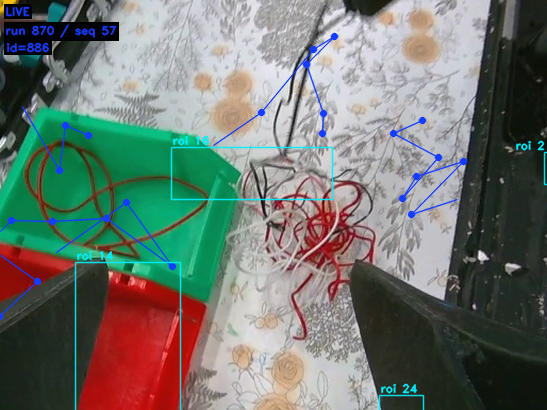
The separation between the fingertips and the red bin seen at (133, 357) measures 24.5cm.
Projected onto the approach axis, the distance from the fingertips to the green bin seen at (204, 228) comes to 13.4cm.
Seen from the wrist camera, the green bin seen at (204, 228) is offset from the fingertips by 2.3cm left.
